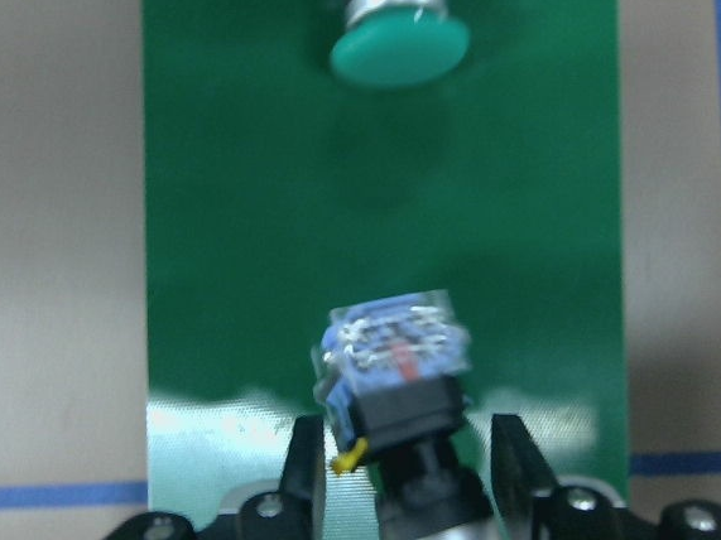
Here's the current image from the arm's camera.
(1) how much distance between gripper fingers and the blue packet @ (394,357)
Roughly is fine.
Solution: 3 centimeters
